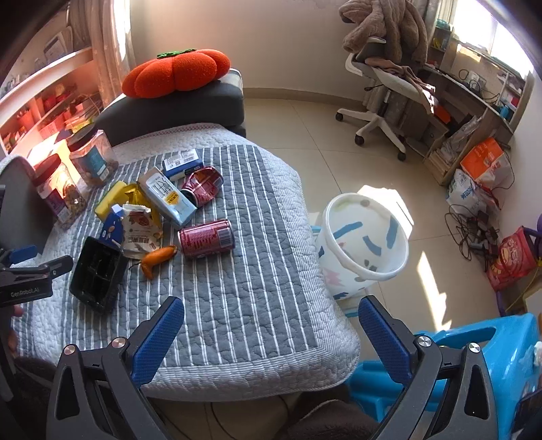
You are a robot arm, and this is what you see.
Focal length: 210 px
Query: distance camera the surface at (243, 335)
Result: Looks like 0.280 m.
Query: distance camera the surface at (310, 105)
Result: Looks like 1.369 m.
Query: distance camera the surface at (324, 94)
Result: Looks like 1.387 m.
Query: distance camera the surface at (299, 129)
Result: Looks like 1.121 m.
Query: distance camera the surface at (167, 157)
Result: Looks like 0.456 m.
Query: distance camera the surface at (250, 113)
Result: Looks like 1.198 m.
